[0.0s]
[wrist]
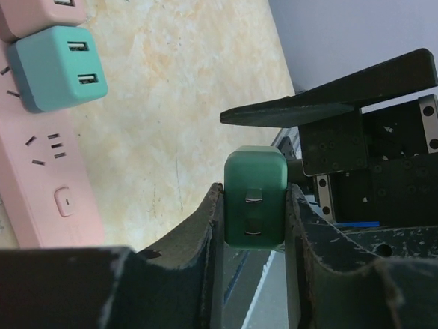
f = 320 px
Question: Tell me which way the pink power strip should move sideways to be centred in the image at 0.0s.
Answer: right

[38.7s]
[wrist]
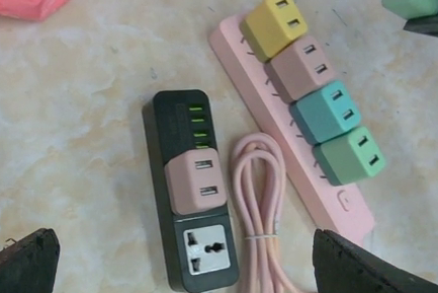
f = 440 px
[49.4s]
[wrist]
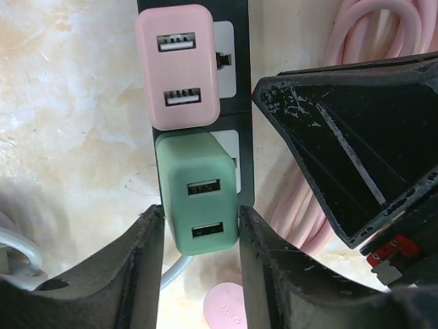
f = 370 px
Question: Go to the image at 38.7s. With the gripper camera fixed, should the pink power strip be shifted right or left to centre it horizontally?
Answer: left

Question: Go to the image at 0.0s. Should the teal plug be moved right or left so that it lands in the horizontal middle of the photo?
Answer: right

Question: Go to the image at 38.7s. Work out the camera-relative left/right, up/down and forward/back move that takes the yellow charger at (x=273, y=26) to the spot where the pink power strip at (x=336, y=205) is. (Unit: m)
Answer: right by 0.064m, down by 0.144m, forward by 0.040m

